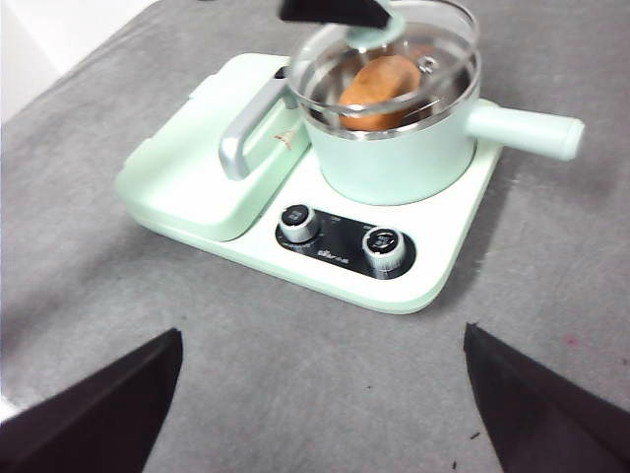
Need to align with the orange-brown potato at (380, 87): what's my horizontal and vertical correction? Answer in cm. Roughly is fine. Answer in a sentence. In the wrist camera view, aligning the jaws with the orange-brown potato at (380, 87) takes a move of 5 cm right and 5 cm up.
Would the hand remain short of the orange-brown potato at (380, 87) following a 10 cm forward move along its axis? yes
